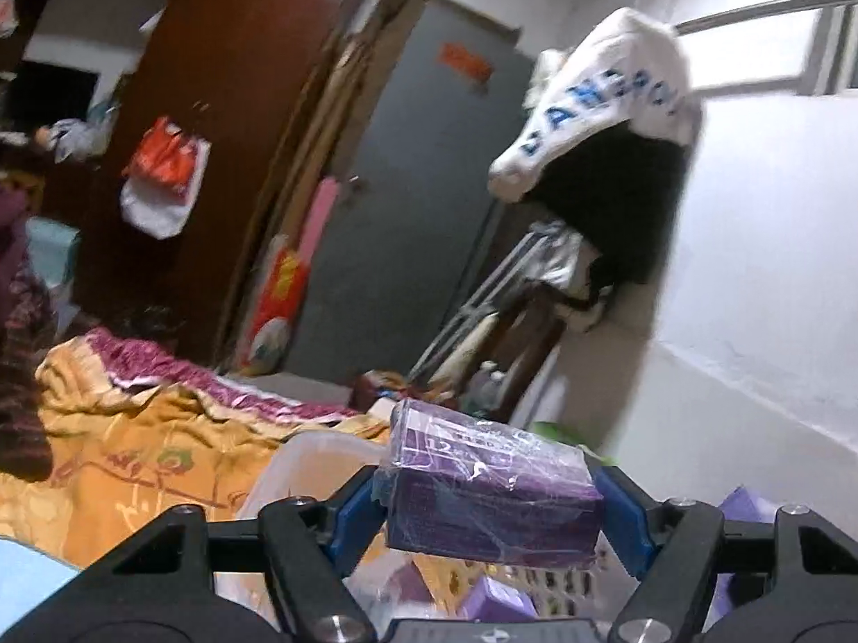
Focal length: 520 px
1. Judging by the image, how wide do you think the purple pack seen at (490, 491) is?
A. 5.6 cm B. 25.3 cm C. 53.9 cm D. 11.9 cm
A
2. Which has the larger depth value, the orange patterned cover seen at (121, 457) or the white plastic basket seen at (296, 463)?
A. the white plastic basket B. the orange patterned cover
B
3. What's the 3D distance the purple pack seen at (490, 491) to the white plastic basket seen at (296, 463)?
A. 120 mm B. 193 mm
B
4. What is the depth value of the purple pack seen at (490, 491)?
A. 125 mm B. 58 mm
A
